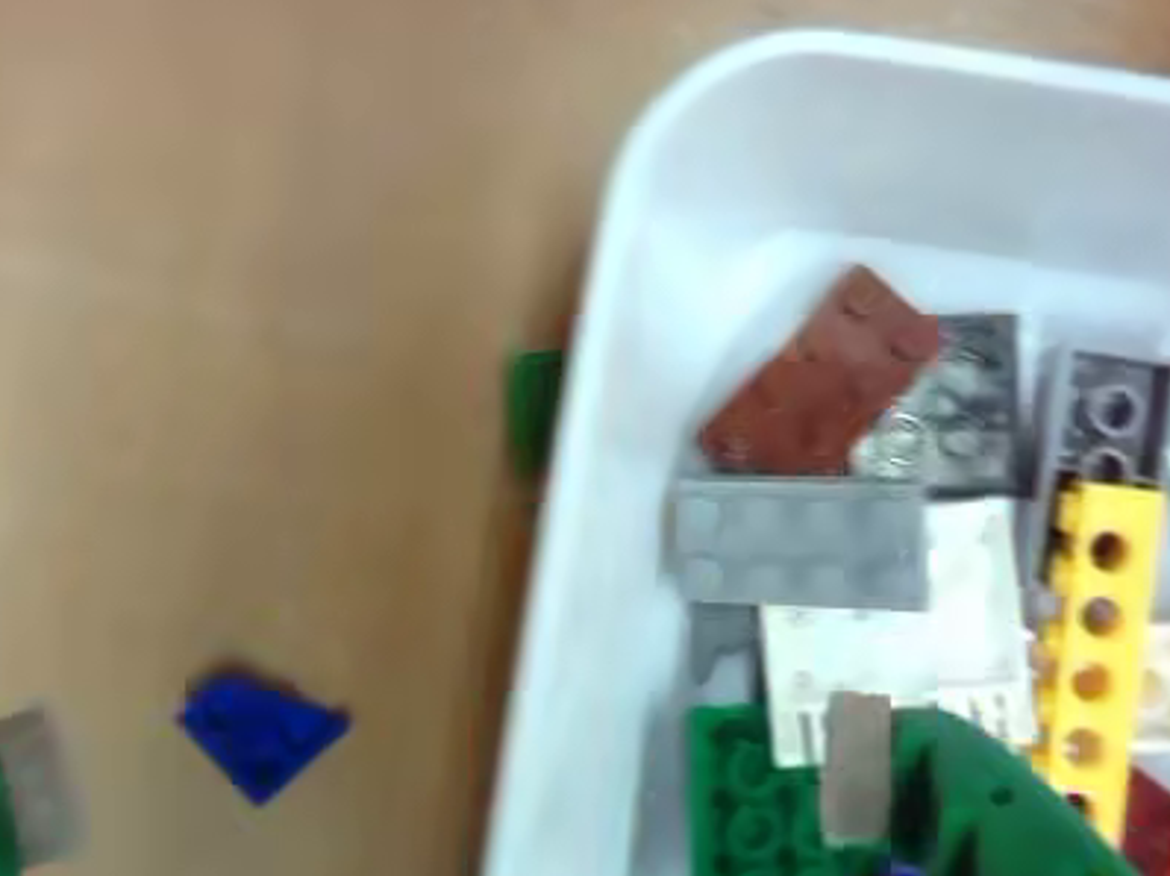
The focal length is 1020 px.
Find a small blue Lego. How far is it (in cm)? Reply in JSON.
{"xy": [266, 736], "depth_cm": 18.5}
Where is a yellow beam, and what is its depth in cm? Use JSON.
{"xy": [1095, 648], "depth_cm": 17.1}
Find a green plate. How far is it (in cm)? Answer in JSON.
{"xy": [759, 848], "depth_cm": 16.9}
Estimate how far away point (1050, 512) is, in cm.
17.6
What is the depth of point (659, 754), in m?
0.18
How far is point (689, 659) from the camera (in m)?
0.18
